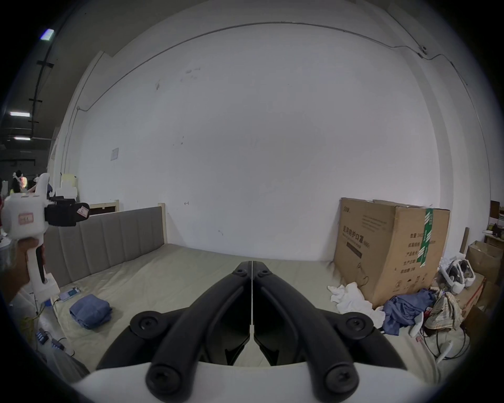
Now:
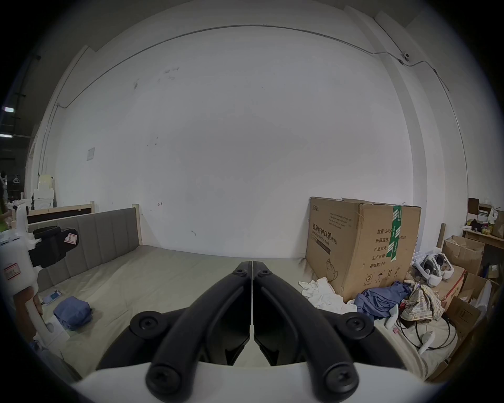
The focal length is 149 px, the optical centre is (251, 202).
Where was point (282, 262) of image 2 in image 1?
[310, 265]
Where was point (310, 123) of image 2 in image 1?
[339, 121]
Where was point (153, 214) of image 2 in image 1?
[179, 213]
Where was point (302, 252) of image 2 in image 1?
[330, 255]
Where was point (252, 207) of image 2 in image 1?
[282, 208]
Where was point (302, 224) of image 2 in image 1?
[331, 226]
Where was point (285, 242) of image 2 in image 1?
[314, 245]
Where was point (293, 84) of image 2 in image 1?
[319, 81]
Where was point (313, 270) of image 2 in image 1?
[342, 274]
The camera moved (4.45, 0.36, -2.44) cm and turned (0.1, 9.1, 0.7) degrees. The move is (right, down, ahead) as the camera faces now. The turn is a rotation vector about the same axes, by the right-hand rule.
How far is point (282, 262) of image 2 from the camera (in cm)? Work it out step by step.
In image 1: (310, 265)
Lens distortion: too large to triangulate
Estimated depth: about 105.5 cm
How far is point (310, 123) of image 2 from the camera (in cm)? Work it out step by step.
In image 1: (339, 121)
Lens distortion: too large to triangulate
Estimated depth: about 106.6 cm
